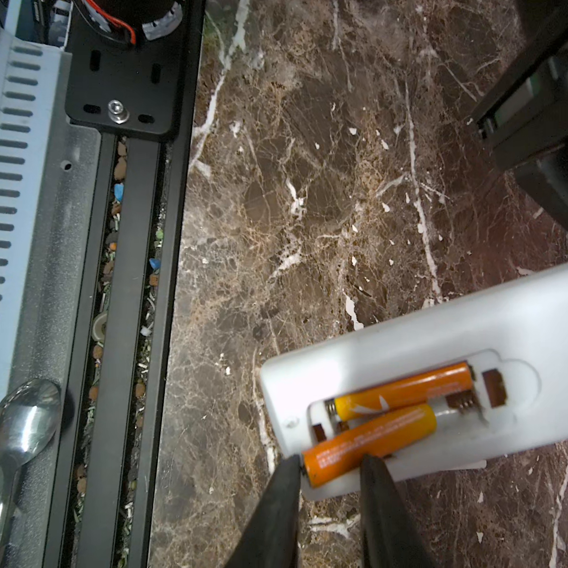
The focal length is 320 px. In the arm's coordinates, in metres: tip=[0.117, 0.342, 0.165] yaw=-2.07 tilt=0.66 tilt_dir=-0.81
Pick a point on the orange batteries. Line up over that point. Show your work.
Orange batteries: at (406, 390)
Going straight down, the gripper lands at: (324, 476)
Error right in the picture ~ 0.025 m
Error up in the picture ~ 0.024 m
Picture right, in the arm's axes = (cos(yaw), sin(yaw)) = (cos(-2.07), sin(-2.07)) = (-0.479, -0.878)
Picture up, in the arm's axes = (-sin(yaw), cos(yaw)) = (0.878, -0.479)
Move = error right * picture right + error up * picture up = 0.025 * (-0.479, -0.878) + 0.024 * (0.878, -0.479) = (0.009, -0.033) m
Goal = tip + move = (0.117, 0.342) + (0.009, -0.033) = (0.126, 0.309) m
Length of the move = sqrt(0.009**2 + (-0.033)**2) = 0.034 m
Already lined up (within 0.02 m)? 0.034 >= 0.02, so no
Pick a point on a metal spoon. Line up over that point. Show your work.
Metal spoon: at (22, 432)
Going straight down, the gripper lands at: (324, 476)
Error right in the picture ~ -0.157 m
Error up in the picture ~ -0.011 m, ignoring height (the point only appears above the landing spot because of the viewpoint)
Picture right, in the arm's axes = (cos(yaw), sin(yaw)) = (cos(-2.07), sin(-2.07)) = (-0.479, -0.878)
Picture up, in the arm's axes = (-sin(yaw), cos(yaw)) = (0.878, -0.479)
Move = error right * picture right + error up * picture up = -0.157 * (-0.479, -0.878) + (-0.011) * (0.878, -0.479) = (0.066, 0.143) m
Goal = tip + move = (0.117, 0.342) + (0.066, 0.143) = (0.183, 0.485) m
Length of the move = sqrt(0.066**2 + 0.143**2) = 0.157 m
Already lined up (within 0.02 m)? 0.157 >= 0.02, so no
